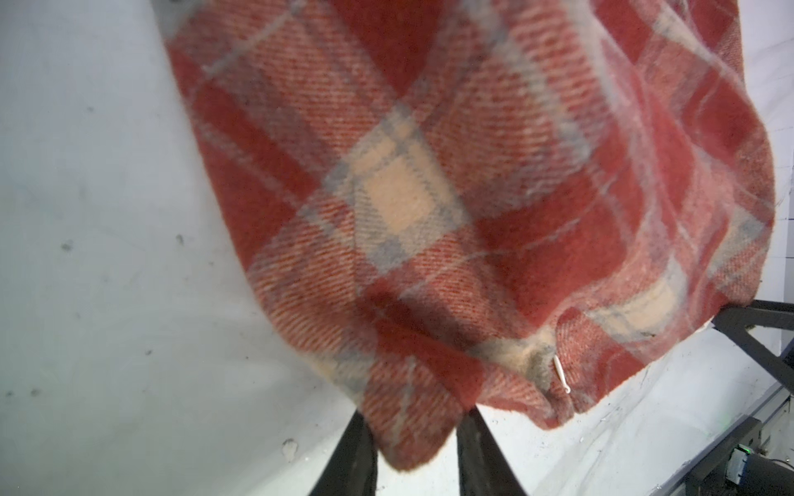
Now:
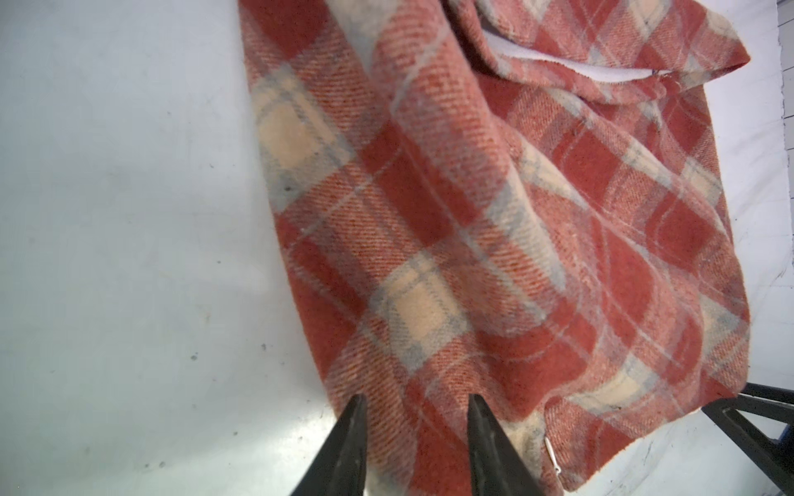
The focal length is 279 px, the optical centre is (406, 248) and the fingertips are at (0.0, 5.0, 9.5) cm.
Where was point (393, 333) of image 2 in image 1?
[360, 222]
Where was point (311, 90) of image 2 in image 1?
out of view
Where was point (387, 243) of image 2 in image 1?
[349, 97]
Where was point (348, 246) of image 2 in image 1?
[289, 100]
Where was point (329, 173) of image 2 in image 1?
out of view
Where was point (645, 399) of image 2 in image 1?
[675, 319]
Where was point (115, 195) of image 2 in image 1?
out of view
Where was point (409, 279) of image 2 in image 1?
[383, 152]
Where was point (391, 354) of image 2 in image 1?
[353, 247]
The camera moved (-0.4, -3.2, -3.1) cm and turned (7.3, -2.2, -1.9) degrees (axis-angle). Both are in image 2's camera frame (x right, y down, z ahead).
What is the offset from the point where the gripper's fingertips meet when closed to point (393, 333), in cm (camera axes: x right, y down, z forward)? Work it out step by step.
Same point in image 1: (360, 222)
Lens distortion: small, but non-square pixels can throw off triangulation
Depth by eye ~ 12.9 cm
Right of the camera ~ -0.6 cm
Down from the camera ~ 3.7 cm
From the fingertips = (right, down, depth) - fingertips = (-0.6, 3.7, 12.9) - (0.0, 5.0, 9.5) = (-0.6, -1.3, 3.4) cm
Would closing now pinch that exact spot? no
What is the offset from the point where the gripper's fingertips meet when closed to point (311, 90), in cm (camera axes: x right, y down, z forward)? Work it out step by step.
Same point in image 1: out of view, so can't triangulate
Depth by eye ~ 11.9 cm
Right of the camera ~ -4.1 cm
Down from the camera ~ -6.3 cm
From the fingertips = (right, down, depth) - fingertips = (-4.1, -6.3, 11.9) - (0.0, 5.0, 9.5) = (-4.1, -11.3, 2.4) cm
Would closing now pinch that exact spot? no
